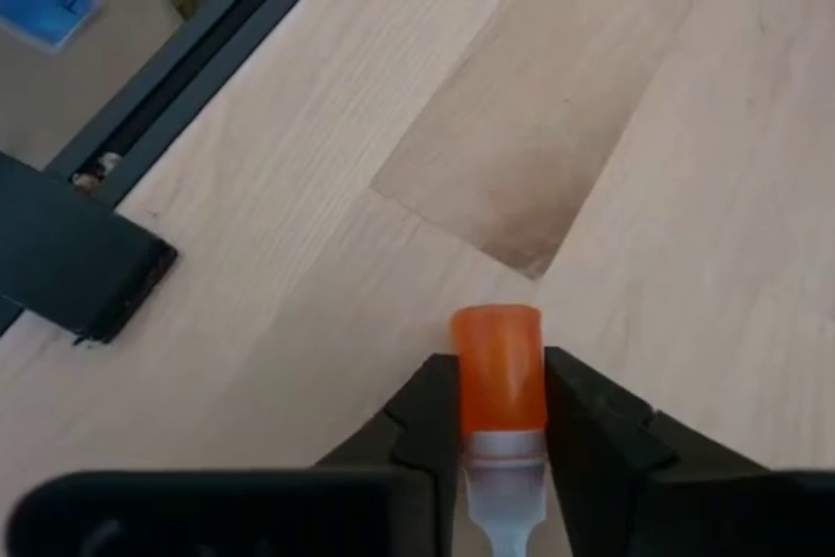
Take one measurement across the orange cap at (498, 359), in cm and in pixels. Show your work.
Real span ~ 2.4 cm
Edges: (494, 305), (505, 431)
Span in the image = sqrt((505 - 494)**2 + (431 - 305)**2) = 126 px
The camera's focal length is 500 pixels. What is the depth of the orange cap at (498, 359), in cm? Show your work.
Depth = focal length * real span / span in the image = 500 * 2.4 / 126 = 9.5 cm
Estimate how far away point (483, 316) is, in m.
0.097
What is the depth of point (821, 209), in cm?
12.8
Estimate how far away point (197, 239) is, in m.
0.115
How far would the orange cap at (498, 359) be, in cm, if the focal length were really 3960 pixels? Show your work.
Depth = focal length * real span / span in the image = 3960 * 2.4 / 126 = 75.4 cm
